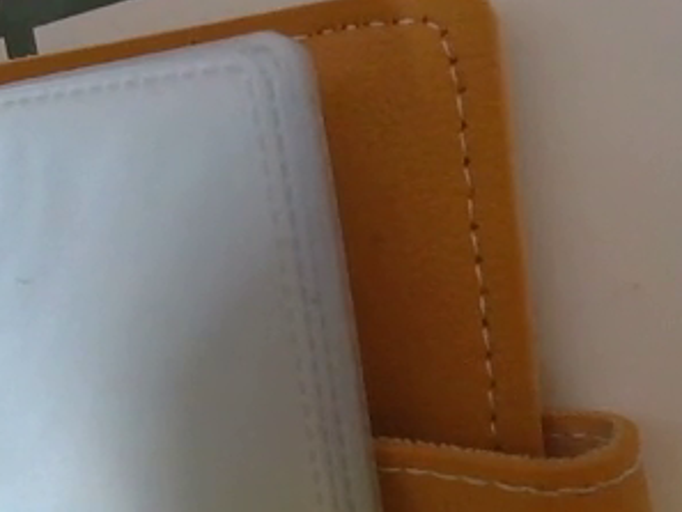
camera-to-point at (432, 113) distance: 78 millimetres.
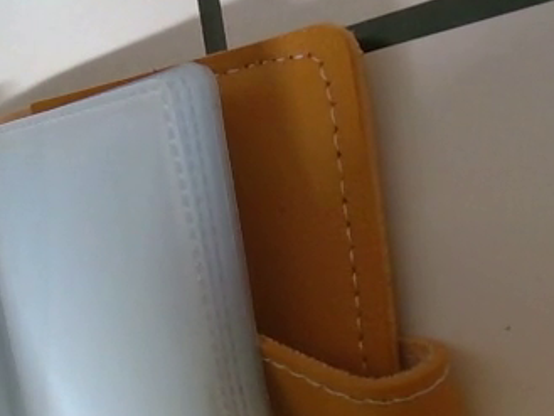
camera-to-point at (372, 39) distance: 88 millimetres.
